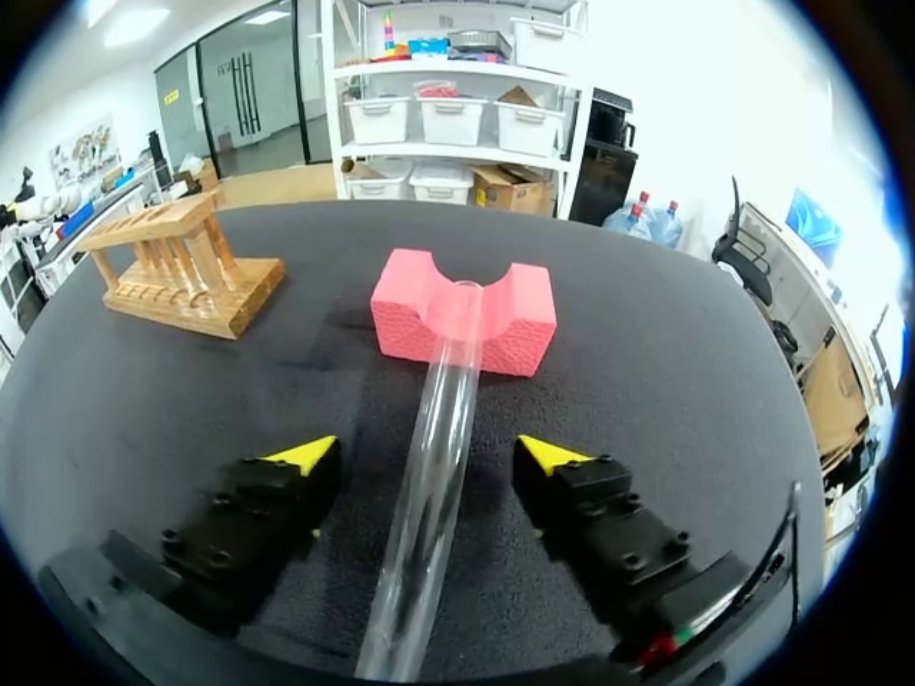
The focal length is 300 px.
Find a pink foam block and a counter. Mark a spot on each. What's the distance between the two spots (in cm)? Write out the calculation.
Pink foam block: pixel (408, 322), depth ≈ 13.4 cm
Counter: pixel (644, 373), depth ≈ 15.2 cm
Difference across the image ≈ 14.2 cm
Depth difference = 15.2 − 13.4 = 1.8 cm
Straight-line distance = √(difference across the image² + depth difference²) = √(14.2² + 1.8²) = 14.3 cm
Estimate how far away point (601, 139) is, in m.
1.20
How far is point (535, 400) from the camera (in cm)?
14.0
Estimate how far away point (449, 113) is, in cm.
103.5
